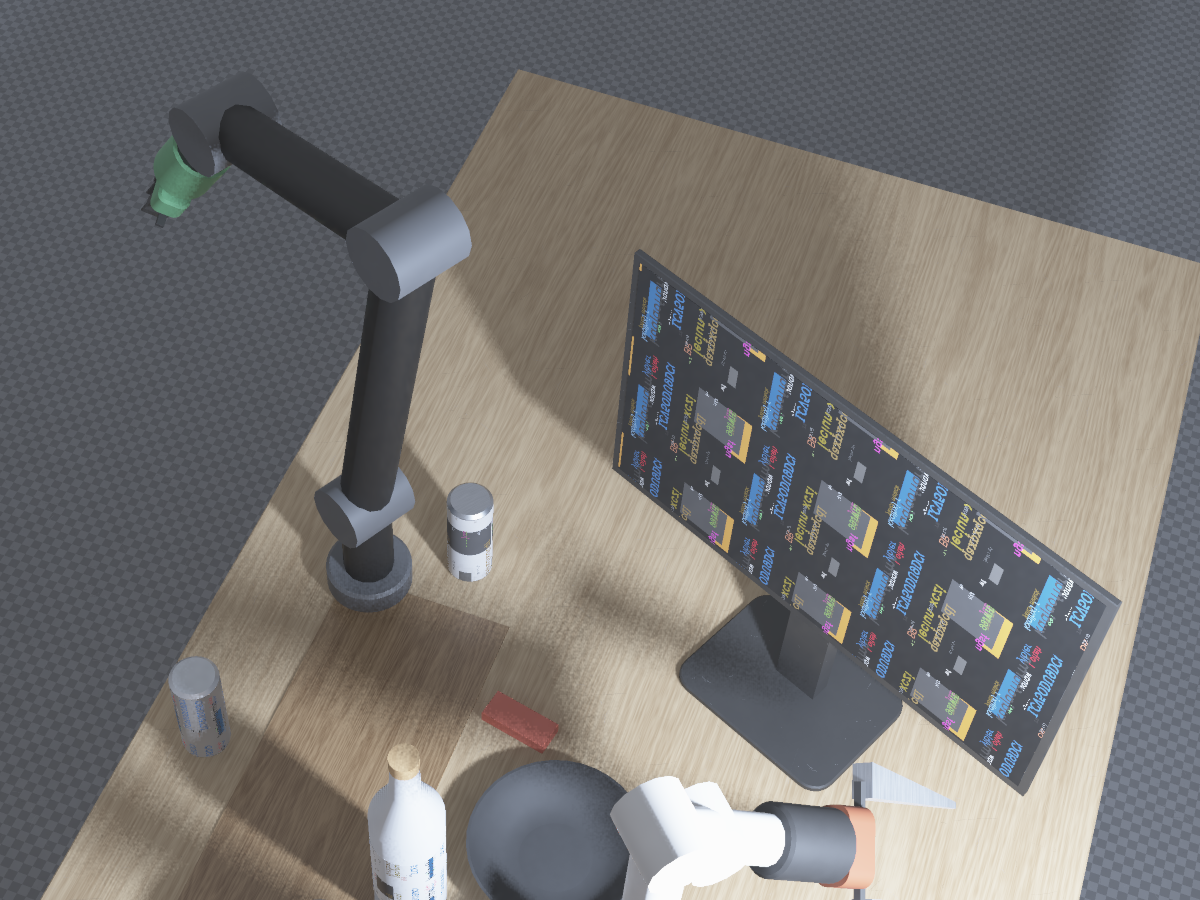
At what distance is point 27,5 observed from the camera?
424.0 cm

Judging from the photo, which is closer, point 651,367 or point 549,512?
point 651,367

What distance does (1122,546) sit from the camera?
235.9 centimetres

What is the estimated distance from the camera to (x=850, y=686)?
2204 mm

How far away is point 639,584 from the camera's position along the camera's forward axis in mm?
2285

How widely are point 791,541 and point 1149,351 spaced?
79.4cm

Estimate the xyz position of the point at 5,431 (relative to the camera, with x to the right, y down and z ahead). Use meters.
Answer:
(-1.091, -0.034, 3.529)

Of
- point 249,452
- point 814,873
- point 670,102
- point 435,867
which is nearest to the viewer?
point 814,873

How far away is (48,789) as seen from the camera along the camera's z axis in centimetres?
309.9

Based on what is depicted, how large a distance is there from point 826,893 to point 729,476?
1.510 ft

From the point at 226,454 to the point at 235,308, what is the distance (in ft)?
1.17

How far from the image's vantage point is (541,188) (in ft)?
8.78

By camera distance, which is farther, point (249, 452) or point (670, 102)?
point (670, 102)

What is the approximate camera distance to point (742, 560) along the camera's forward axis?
210.5cm

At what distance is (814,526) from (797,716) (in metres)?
0.31

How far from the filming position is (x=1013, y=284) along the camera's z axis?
2616 millimetres

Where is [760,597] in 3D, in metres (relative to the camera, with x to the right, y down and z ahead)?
(0.190, 0.174, 2.271)
